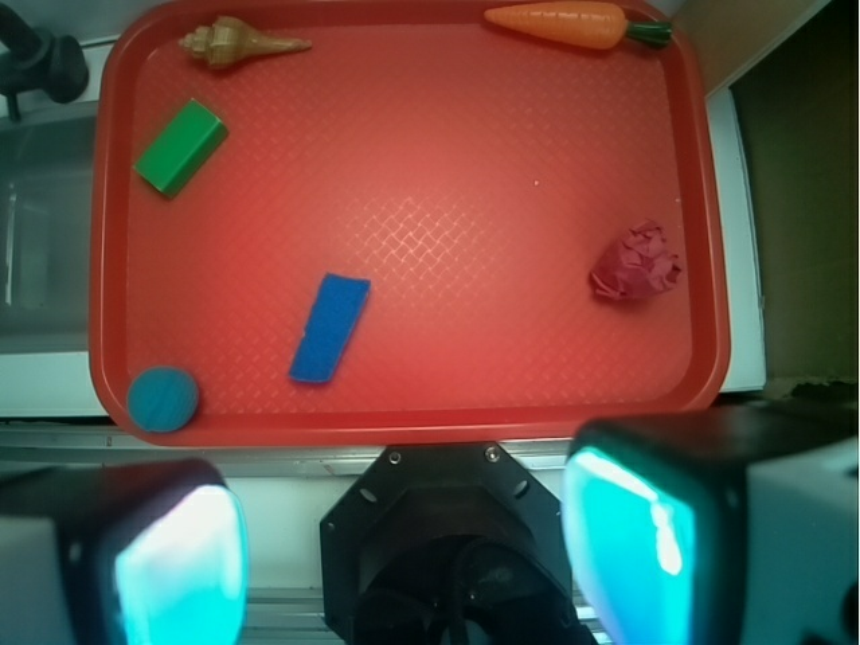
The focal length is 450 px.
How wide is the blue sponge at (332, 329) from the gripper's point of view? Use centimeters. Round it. Approx. 3 cm.
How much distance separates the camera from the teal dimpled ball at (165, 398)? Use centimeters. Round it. Approx. 26 cm.
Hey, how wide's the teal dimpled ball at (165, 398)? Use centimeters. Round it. Approx. 4 cm.
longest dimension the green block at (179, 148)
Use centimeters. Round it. Approx. 6 cm.
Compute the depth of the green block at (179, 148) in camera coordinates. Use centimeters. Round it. Approx. 27 cm.
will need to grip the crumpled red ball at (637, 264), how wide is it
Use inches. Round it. Approx. 2 in.
